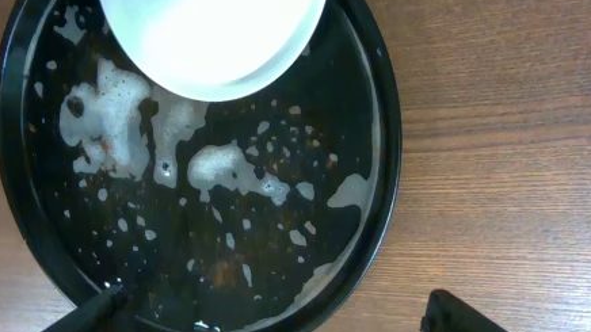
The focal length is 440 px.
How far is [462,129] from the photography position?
28.5 cm

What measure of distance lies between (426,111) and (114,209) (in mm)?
270

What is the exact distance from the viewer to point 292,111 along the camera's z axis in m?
0.315

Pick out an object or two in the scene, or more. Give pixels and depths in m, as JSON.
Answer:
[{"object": "round tray", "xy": [389, 138], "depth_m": 0.284}]

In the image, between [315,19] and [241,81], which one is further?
[241,81]

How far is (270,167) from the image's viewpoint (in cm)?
32.6

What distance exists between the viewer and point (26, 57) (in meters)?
0.380

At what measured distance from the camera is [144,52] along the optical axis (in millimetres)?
332

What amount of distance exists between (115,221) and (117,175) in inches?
1.64

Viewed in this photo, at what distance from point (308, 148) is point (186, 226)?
124 millimetres

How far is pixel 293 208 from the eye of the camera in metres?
0.325

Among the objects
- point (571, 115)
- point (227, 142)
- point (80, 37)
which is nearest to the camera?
point (571, 115)

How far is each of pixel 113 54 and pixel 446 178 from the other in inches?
10.97

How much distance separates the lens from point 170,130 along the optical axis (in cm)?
35.0

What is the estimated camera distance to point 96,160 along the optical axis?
37.9 cm

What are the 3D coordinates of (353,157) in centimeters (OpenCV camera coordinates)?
(3.9, -0.6, 30.5)

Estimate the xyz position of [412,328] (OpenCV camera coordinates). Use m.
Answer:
(0.082, 0.113, 0.315)
